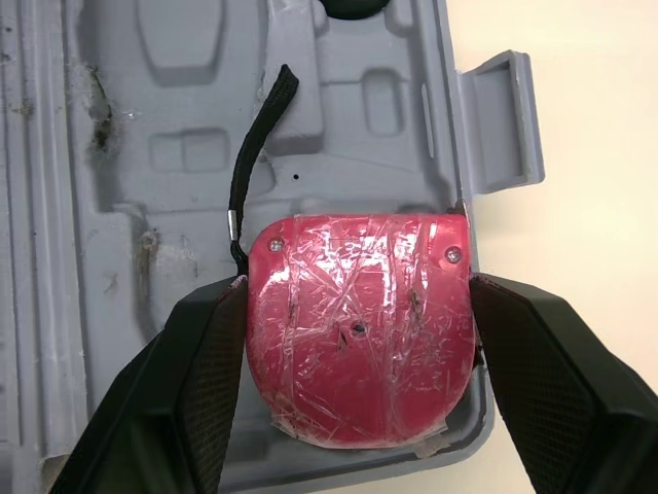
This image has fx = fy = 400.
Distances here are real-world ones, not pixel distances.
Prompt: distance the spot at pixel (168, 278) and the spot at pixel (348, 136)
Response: 7.4 cm

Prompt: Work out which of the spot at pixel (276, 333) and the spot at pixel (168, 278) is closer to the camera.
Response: The spot at pixel (276, 333)

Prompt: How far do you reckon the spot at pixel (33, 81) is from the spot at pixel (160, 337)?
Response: 9.0 cm

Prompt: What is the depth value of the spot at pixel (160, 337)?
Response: 7.0 cm

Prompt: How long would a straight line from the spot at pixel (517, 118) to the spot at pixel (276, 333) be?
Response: 9.3 cm

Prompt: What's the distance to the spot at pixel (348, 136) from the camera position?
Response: 13.5 cm

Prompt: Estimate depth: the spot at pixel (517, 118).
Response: 11.8 cm

